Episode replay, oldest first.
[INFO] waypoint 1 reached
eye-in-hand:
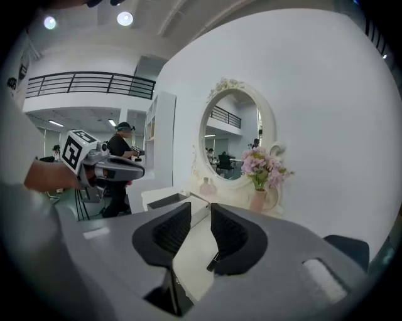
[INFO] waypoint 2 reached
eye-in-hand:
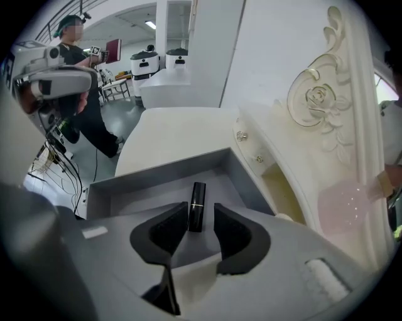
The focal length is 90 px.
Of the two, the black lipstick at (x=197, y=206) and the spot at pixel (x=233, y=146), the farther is the spot at pixel (x=233, y=146).
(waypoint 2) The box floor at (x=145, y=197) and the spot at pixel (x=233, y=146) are 22.9 centimeters apart.
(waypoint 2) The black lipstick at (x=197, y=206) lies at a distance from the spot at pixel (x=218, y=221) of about 5.5 centimeters.
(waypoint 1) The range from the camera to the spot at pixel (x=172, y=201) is 59.9 centimeters.
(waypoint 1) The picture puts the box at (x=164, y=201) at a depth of 55.5 centimeters.
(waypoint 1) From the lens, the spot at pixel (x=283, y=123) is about 29.9 centimeters away.
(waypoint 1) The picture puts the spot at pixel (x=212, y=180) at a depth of 61.4 centimeters.
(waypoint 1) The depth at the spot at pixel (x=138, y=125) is 264.8 centimeters.
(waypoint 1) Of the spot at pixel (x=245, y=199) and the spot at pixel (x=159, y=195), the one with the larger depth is the spot at pixel (x=159, y=195).
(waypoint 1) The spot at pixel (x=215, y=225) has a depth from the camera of 9.3 centimeters.
